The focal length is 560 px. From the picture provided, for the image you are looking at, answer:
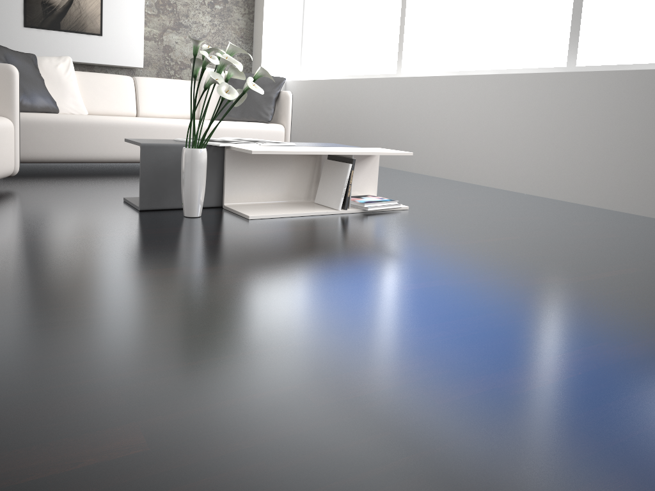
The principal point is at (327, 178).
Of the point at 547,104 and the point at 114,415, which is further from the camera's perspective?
the point at 547,104

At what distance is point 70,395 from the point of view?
96 centimetres

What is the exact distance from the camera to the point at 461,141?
15.2 feet

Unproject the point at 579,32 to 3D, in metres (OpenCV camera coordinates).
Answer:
(1.77, -1.02, 3.95)

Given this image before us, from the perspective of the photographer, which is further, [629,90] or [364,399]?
[629,90]

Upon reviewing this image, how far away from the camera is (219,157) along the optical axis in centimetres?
278

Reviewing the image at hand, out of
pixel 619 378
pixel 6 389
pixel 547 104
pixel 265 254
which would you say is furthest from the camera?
pixel 547 104

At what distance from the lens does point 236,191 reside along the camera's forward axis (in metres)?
2.82

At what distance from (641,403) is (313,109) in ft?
19.0

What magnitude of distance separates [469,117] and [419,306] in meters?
3.27

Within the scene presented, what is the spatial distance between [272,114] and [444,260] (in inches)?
115

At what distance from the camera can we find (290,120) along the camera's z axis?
471cm

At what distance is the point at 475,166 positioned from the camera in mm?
4514

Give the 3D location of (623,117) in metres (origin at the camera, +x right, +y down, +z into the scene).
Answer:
(1.83, -0.37, 3.47)

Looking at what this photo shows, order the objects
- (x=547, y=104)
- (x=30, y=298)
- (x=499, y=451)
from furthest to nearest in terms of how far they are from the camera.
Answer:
(x=547, y=104) → (x=30, y=298) → (x=499, y=451)

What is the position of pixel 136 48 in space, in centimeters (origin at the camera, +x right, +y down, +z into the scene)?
(-212, -144, 626)

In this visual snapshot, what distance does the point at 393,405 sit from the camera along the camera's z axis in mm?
995

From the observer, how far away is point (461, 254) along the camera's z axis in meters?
2.15

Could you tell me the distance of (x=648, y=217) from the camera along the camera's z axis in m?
3.33

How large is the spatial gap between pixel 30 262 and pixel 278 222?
3.50ft

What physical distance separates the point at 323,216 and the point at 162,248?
963 mm

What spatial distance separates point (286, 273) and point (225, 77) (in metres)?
1.15

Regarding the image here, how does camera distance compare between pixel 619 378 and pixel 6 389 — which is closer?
pixel 6 389
